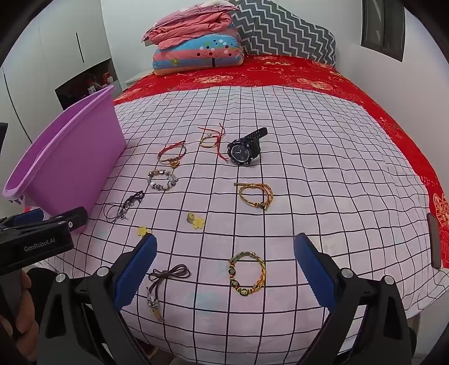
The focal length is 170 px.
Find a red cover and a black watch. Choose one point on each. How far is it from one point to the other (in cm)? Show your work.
Red cover: pixel (258, 70), depth ≈ 90.3 cm
Black watch: pixel (244, 150), depth ≈ 33.7 cm
Offset in the image plane ≈ 72.2 cm
Depth offset = 90.3 − 33.7 = 56.6 cm
Total distance = √(offset in the image plane² + depth offset²) = √(72.2² + 56.6²) = 91.7 cm
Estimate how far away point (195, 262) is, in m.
0.238
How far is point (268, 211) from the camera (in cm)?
28.2
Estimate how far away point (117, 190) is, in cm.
33.2
